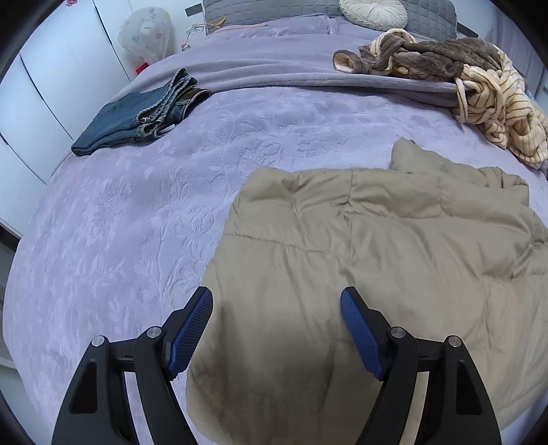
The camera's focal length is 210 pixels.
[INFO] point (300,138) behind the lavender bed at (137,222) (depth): 4 centimetres
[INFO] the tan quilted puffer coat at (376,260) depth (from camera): 13 centimetres
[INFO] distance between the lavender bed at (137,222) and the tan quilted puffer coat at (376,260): 27 centimetres
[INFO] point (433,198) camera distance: 14 centimetres
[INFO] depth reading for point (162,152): 29 centimetres
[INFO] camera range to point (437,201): 14 centimetres
